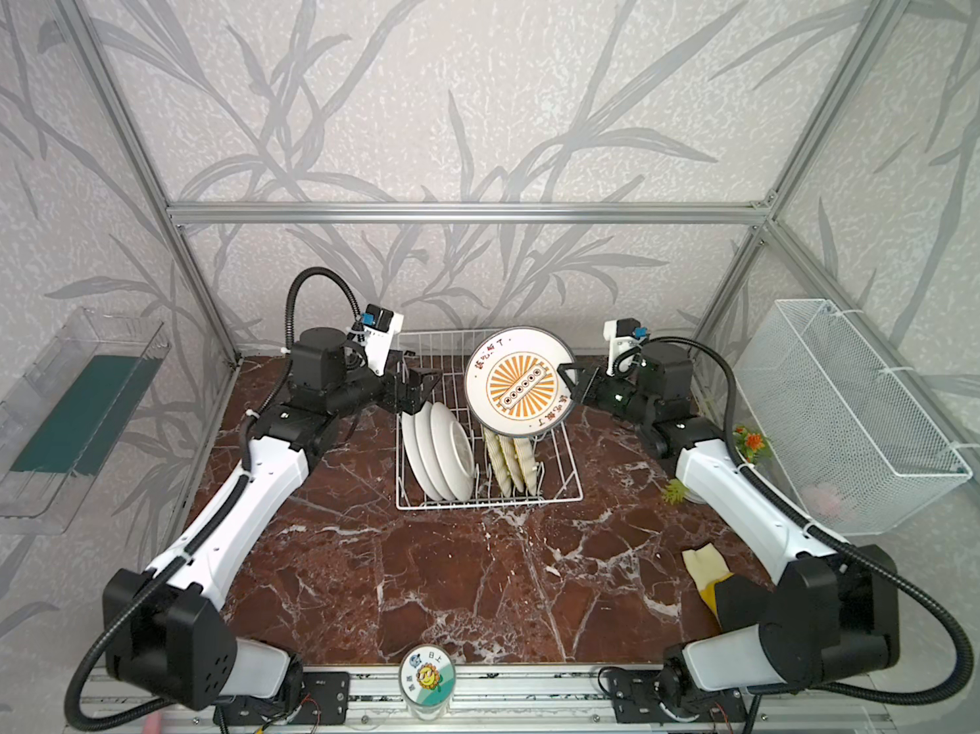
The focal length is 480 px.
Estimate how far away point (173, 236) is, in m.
0.977
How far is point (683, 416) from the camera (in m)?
0.651
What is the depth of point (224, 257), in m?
1.060
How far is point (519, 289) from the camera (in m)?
1.140
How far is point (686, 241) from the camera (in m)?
1.046
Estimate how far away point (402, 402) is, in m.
0.699
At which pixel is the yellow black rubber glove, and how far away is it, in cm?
(717, 584), 85.0 cm
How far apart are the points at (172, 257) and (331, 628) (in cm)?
80.5
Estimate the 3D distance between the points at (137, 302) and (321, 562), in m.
0.597
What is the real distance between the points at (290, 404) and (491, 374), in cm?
38.4
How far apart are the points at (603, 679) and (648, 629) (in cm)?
11.9
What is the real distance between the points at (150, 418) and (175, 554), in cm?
62.7
